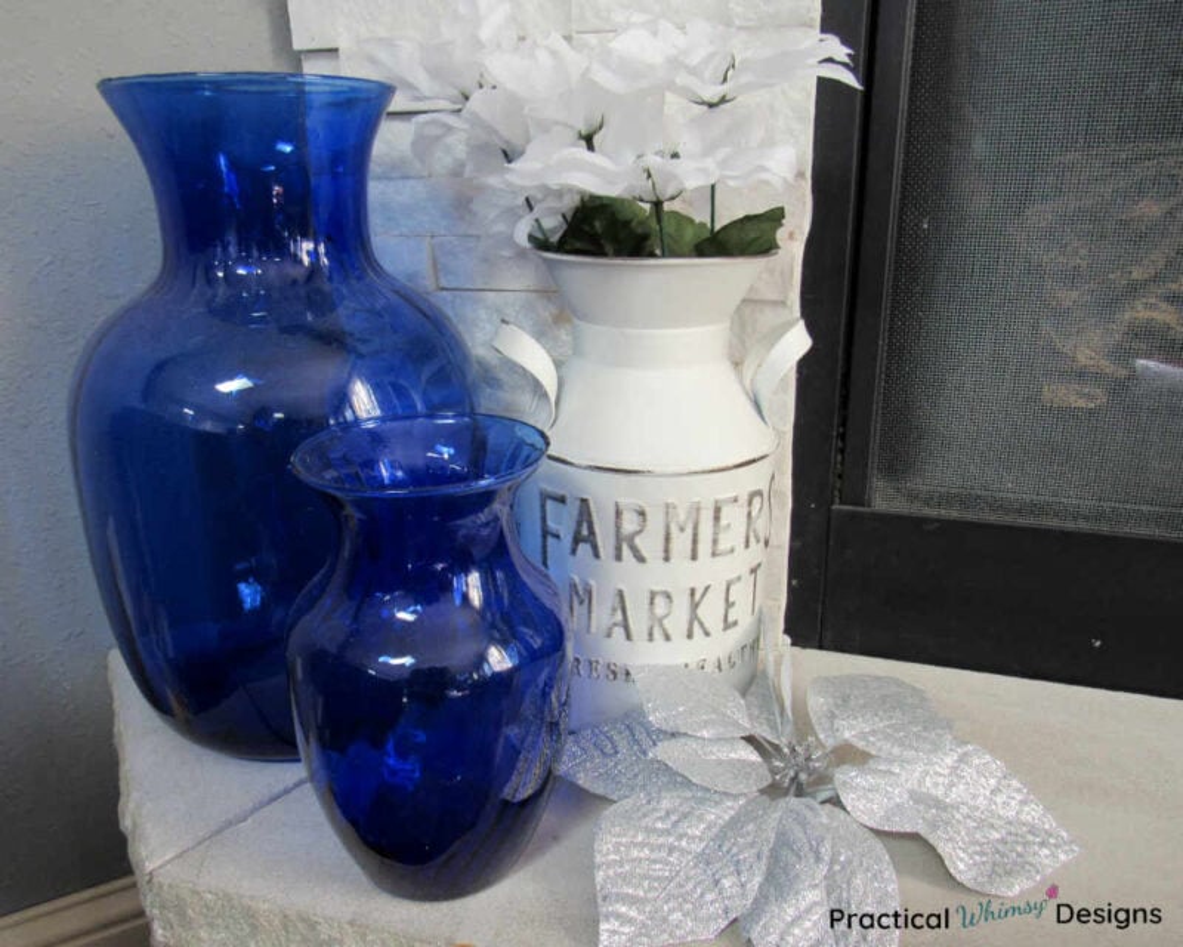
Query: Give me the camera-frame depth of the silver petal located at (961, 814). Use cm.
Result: About 54.8 centimetres
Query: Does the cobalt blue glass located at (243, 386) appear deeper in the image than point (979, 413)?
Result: No
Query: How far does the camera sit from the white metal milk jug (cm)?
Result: About 55.3 centimetres
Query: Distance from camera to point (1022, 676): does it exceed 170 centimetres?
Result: No
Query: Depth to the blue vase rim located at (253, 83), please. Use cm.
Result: About 52.6 centimetres
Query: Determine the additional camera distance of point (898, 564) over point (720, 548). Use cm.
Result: About 11.9 centimetres
